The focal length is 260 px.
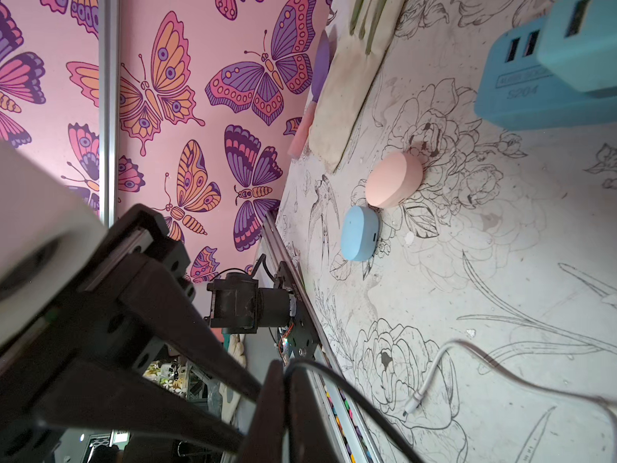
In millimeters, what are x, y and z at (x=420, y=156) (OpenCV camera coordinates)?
(105, -67, 258)

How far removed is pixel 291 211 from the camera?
0.557 m

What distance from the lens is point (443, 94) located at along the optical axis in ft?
0.798

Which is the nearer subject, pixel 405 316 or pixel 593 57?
pixel 593 57

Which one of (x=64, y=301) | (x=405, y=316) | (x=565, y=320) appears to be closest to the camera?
(x=64, y=301)

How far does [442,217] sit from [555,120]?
89 millimetres

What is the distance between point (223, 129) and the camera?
0.602m

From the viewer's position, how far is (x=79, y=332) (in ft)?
0.290

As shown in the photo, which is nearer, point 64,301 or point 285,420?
point 285,420

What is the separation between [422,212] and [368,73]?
19.8 centimetres

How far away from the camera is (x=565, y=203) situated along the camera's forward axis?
16.1 centimetres

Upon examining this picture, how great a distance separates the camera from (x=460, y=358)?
8.02 inches

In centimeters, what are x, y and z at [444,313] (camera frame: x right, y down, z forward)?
(10.7, 6.0, 21.9)

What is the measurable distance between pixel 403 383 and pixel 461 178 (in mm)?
173

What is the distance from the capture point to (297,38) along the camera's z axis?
57.3cm

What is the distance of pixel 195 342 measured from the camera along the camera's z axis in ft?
0.341

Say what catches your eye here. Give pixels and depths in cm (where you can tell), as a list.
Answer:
- black lead (341, 385)
- blue power strip (523, 92): 15.7 cm

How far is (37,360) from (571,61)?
21.9 centimetres
